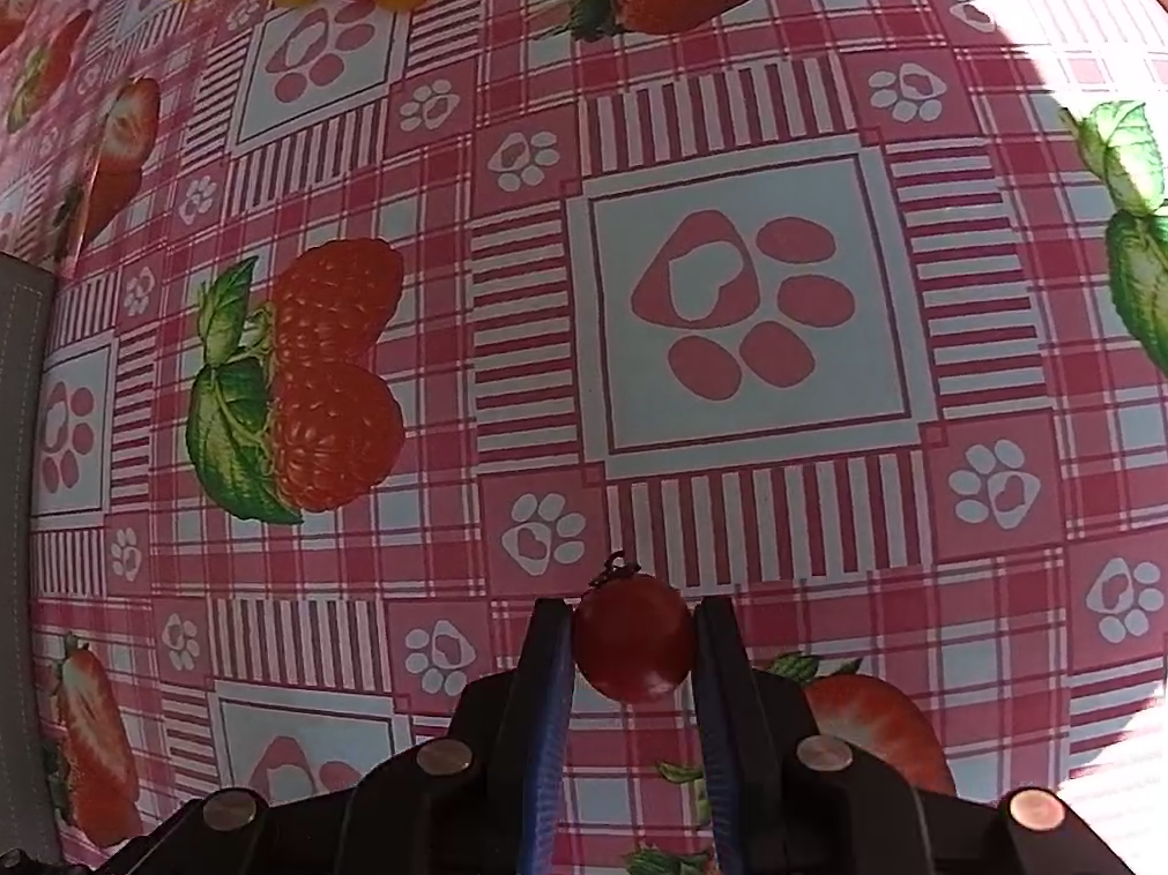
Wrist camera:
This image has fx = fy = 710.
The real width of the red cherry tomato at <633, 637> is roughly 2.2 cm.
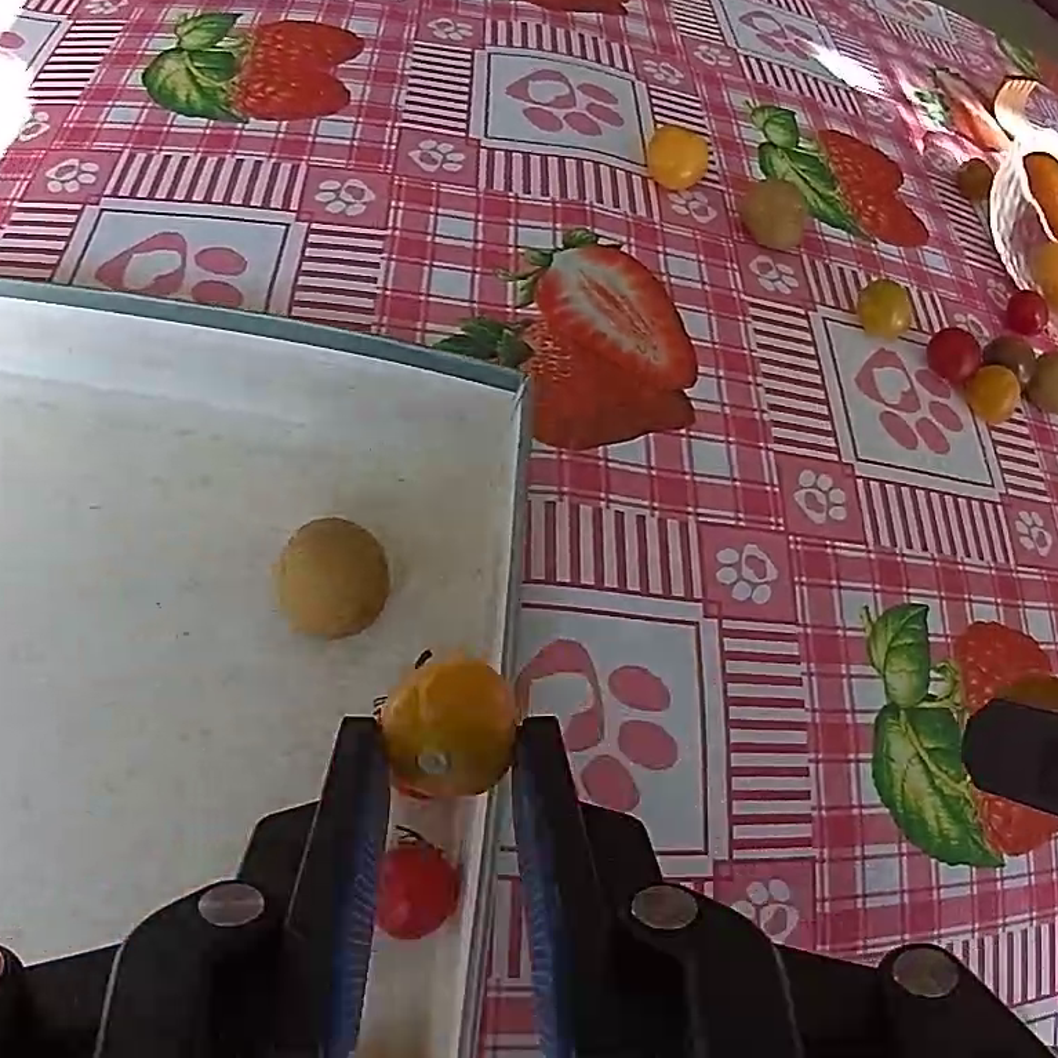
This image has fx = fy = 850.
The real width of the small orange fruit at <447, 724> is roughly 1.8 cm.
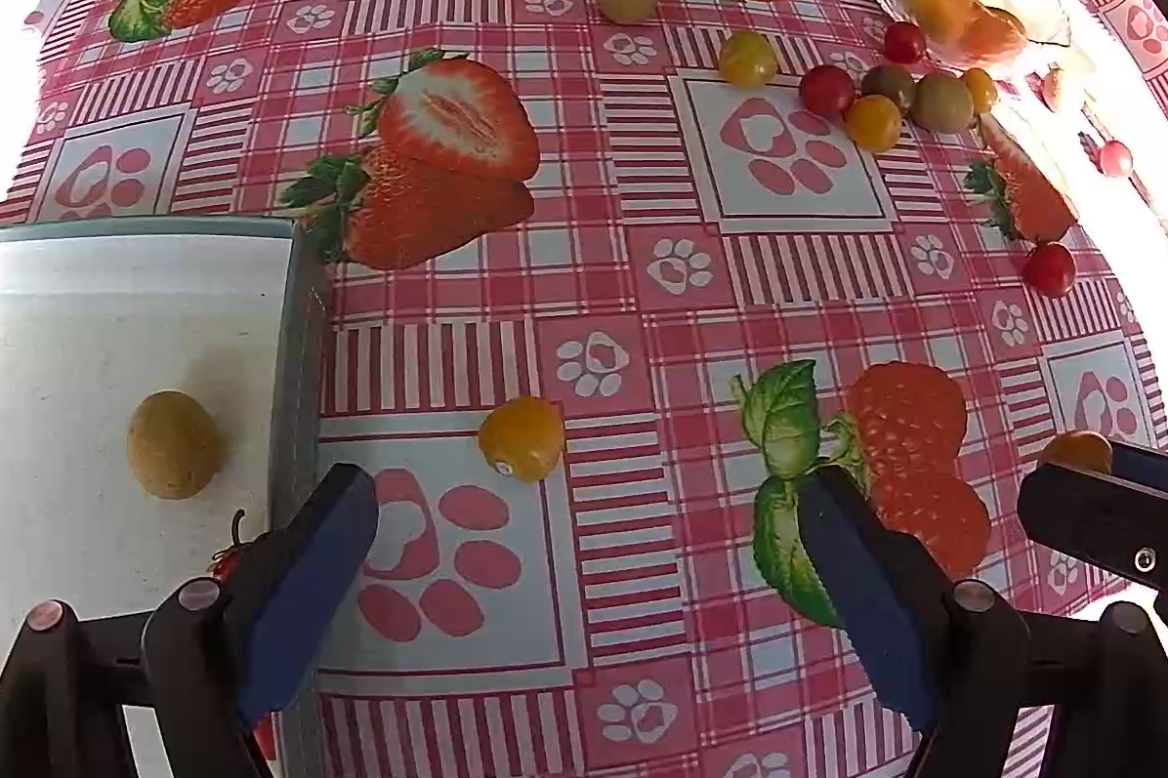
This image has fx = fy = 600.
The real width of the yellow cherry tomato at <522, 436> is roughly 2.1 cm.
